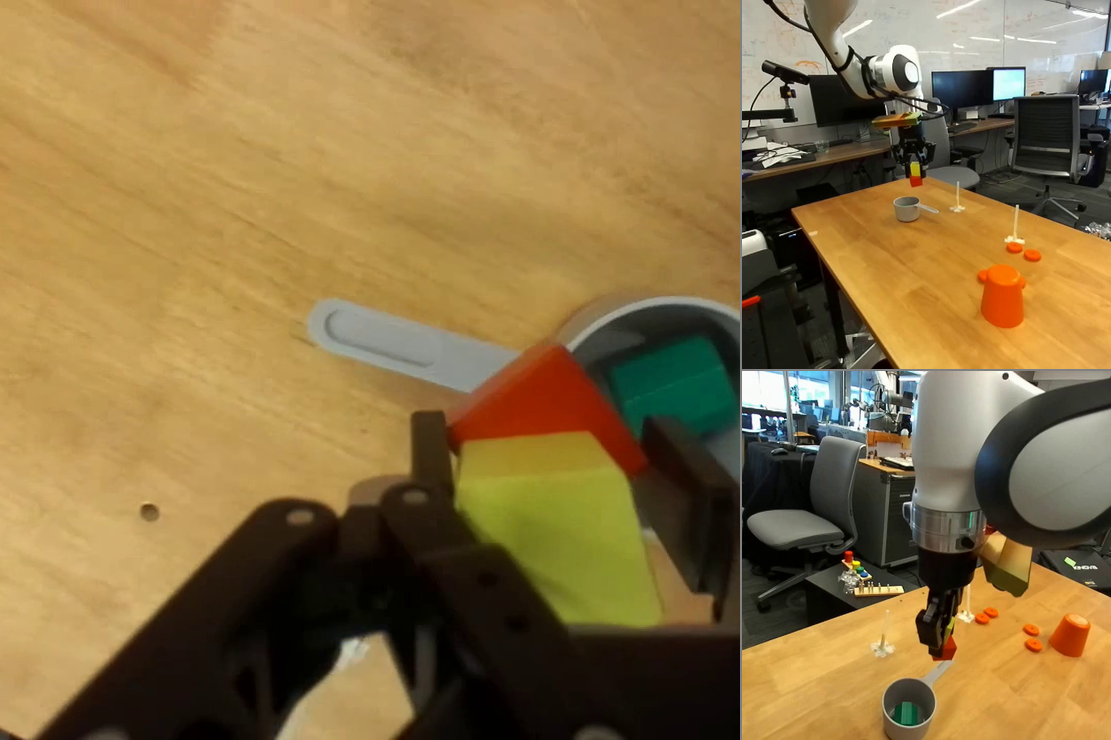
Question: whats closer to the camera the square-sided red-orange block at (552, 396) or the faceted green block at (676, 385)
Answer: the square-sided red-orange block

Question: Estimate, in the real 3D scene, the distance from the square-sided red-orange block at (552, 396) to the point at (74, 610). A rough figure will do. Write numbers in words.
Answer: thirty centimetres

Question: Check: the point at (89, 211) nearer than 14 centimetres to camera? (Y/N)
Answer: N

